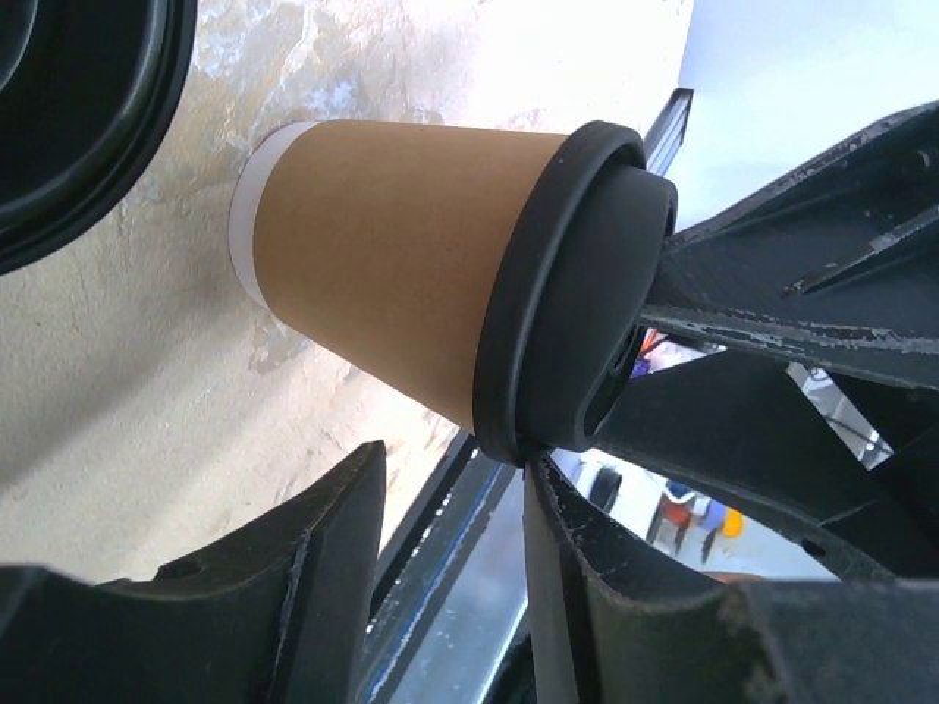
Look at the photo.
Please estimate the fingertips' distance from the black lid seen at [93, 69]. Tell me briefly.
Answer: Looks like 105 millimetres.
